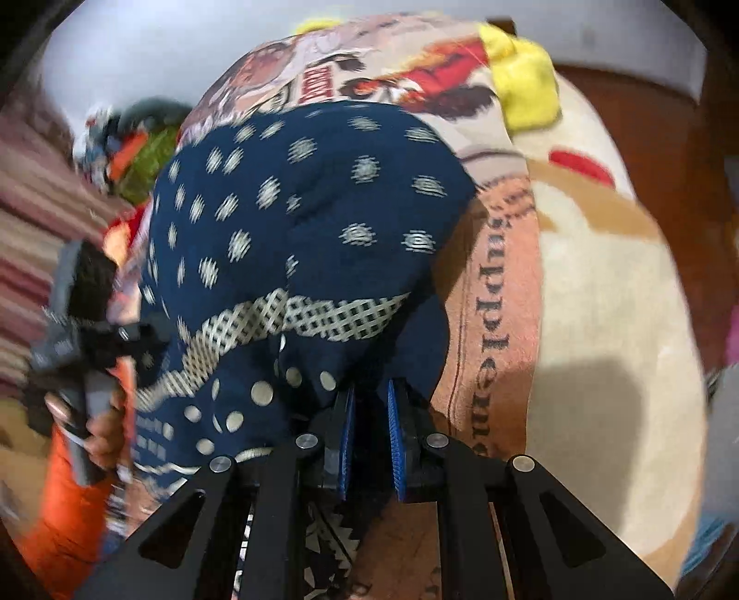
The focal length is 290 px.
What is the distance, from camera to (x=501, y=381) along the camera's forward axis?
96 mm

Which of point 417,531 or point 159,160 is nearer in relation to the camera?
point 417,531

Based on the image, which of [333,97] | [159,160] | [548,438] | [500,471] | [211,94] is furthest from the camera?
[159,160]

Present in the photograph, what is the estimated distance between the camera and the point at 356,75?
24.5 centimetres

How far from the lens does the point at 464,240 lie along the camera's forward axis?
0.391ft

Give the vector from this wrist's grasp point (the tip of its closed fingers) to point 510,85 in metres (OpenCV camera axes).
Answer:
(0.135, -0.257, 0.057)

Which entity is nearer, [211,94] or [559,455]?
[559,455]

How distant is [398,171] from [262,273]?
64 millimetres

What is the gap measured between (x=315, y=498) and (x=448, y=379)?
0.066m

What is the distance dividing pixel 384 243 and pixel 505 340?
58 millimetres

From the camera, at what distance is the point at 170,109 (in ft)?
3.198

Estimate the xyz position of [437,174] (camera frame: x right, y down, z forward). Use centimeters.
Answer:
(2.7, -5.6, 10.5)

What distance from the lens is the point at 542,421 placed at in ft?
0.289

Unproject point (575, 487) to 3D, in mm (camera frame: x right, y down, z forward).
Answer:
(82, 71, 75)

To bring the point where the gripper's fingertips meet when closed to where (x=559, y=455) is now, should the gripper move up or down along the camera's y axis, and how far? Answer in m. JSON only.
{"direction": "down", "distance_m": 0.020}

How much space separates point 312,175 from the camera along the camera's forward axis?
0.096 m

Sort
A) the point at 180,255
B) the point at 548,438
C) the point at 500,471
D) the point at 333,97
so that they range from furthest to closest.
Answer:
the point at 333,97
the point at 180,255
the point at 548,438
the point at 500,471

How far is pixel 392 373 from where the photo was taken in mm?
109

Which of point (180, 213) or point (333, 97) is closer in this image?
point (180, 213)

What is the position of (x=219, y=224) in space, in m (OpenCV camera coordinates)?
(-0.062, -0.036, 0.101)

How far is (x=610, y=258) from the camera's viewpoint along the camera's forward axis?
0.319ft

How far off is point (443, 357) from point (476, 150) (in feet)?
0.379

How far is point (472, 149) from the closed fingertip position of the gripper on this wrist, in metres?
0.141

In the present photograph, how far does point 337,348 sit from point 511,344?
0.065 metres

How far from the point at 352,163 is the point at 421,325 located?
6.9cm

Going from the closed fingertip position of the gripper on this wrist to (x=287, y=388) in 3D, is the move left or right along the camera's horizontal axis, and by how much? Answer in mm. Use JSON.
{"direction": "left", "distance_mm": 32}

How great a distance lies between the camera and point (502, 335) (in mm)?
101
